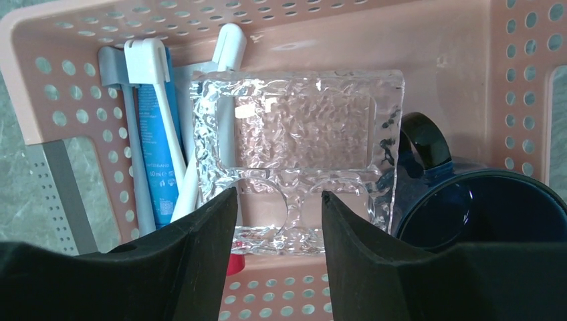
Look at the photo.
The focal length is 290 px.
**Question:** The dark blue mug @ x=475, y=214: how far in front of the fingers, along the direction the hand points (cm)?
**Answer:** 2.6 centimetres.

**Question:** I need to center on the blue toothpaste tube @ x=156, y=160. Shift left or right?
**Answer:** Left.

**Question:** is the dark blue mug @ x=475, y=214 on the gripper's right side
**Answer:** Yes.

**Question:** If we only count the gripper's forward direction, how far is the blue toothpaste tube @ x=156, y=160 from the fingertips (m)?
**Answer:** 0.051 metres.

